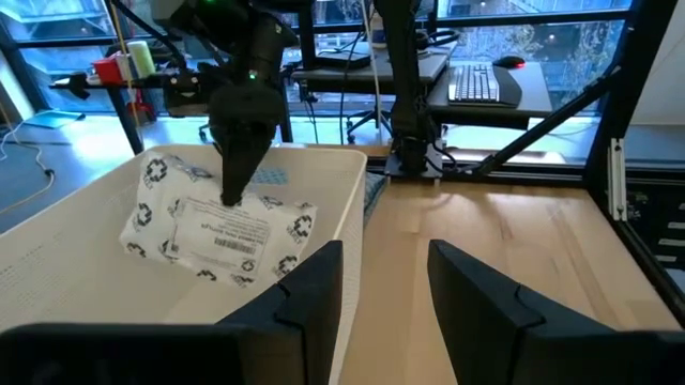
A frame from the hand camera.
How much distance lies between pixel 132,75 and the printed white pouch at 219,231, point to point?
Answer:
Just about 231.4 cm.
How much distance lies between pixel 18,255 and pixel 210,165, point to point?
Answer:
Just about 20.0 cm.
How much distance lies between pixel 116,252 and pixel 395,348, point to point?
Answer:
Just about 35.8 cm.
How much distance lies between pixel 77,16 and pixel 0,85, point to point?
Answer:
Just about 112.9 cm.
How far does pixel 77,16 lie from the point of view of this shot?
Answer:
It's roughly 355.4 cm from the lens.
